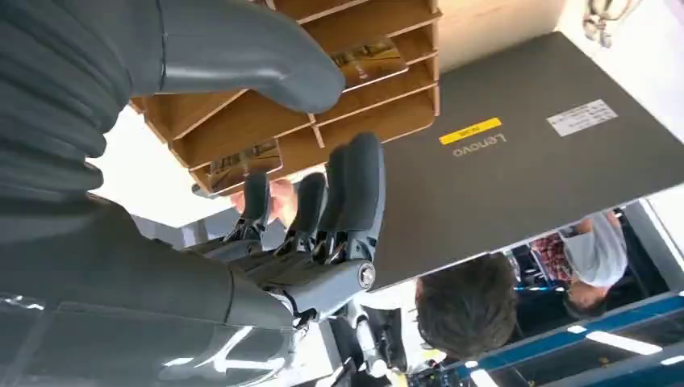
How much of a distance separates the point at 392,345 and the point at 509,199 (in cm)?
181.2

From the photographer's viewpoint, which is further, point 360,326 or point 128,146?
point 360,326

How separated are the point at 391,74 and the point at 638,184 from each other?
29.5 cm

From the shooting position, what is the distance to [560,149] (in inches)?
14.67

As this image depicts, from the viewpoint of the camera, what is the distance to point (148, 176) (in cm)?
48.5

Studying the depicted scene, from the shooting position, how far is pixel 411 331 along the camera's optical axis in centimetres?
192.2

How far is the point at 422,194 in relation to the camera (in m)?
0.38

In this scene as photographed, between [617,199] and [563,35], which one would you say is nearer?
[617,199]

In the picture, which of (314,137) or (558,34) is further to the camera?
(558,34)

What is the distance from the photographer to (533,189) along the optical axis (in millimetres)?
358

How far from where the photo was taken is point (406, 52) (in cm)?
24.4

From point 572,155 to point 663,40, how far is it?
0.26 m

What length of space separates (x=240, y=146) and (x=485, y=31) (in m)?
0.34

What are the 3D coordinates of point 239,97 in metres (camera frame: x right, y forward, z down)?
(-0.080, 0.274, -0.077)

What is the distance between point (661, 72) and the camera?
0.47 metres

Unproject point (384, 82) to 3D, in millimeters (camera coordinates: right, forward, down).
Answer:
(33, 266, -86)

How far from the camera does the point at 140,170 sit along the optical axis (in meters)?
0.47

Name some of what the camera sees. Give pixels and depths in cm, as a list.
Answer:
- rack (243, 121): 26.6 cm
